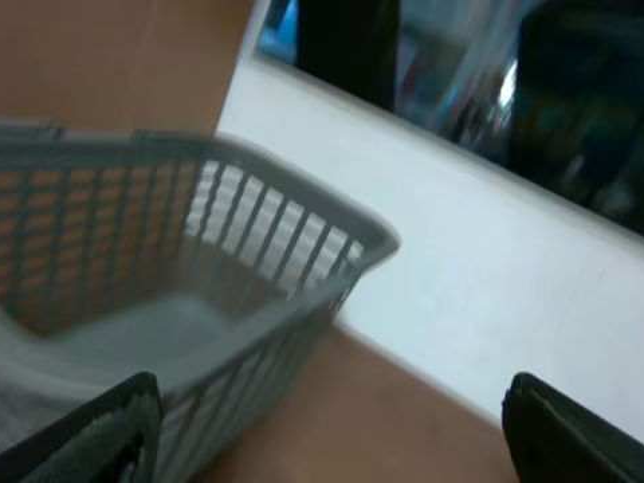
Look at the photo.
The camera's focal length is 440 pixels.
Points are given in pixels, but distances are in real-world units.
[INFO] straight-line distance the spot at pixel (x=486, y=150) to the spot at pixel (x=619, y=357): 38.5 cm
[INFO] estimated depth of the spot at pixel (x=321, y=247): 56.8 cm
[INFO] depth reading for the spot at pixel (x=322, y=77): 79.9 cm
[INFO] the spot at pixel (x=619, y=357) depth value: 66.1 cm
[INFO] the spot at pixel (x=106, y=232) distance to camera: 51.0 cm
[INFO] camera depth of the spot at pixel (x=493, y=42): 67.9 cm
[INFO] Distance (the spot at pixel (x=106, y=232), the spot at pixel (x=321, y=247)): 25.6 cm
